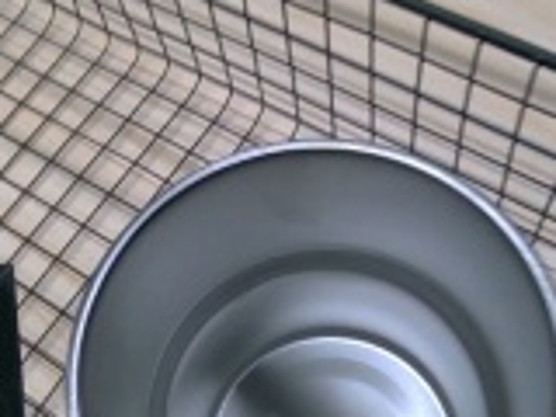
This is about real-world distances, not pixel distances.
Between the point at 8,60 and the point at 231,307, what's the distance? The Euclidean distance from the point at 8,60 to the point at 231,307 measures 16.5cm.
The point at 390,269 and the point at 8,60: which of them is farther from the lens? Looking at the point at 390,269 and the point at 8,60, the one further back is the point at 8,60.
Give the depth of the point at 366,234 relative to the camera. The point at 366,234 lies at roughly 14.4cm from the camera.
